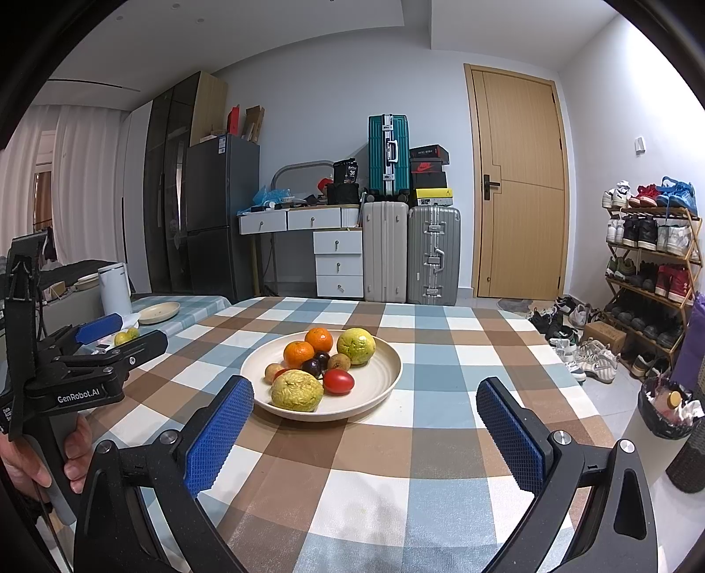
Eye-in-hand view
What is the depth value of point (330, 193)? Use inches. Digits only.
76.9

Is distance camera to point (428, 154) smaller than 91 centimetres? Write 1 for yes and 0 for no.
0

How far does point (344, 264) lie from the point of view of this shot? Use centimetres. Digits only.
200.7

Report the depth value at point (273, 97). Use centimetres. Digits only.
235.0

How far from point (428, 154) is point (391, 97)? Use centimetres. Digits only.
108.4

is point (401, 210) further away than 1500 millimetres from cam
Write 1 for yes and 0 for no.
1

